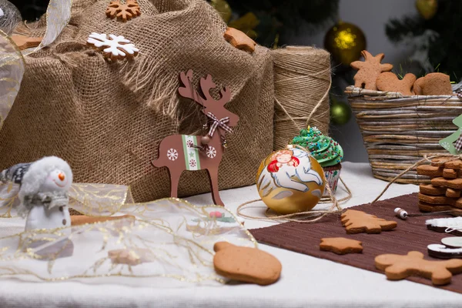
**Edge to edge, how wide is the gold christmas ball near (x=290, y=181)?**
It measures about 80 millimeters.

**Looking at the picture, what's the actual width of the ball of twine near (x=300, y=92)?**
Looks like 81 millimeters.

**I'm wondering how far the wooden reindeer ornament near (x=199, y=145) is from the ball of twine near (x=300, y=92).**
Around 262 millimeters.

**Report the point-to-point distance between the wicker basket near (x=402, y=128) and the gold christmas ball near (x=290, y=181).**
Estimated: 272 millimeters.

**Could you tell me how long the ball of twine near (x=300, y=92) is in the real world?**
Around 153 millimeters, longest side.

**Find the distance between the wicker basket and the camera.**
1237 millimeters, roughly.

